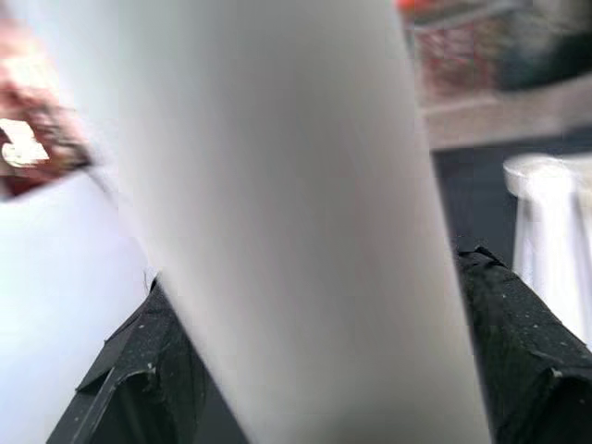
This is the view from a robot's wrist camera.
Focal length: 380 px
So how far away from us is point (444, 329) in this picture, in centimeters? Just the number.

6.7

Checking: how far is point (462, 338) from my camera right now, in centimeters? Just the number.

7.1

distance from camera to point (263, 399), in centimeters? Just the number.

5.9

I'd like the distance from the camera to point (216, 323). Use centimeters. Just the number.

5.8

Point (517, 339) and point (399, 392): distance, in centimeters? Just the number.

2.2

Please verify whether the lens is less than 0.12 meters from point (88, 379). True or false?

true

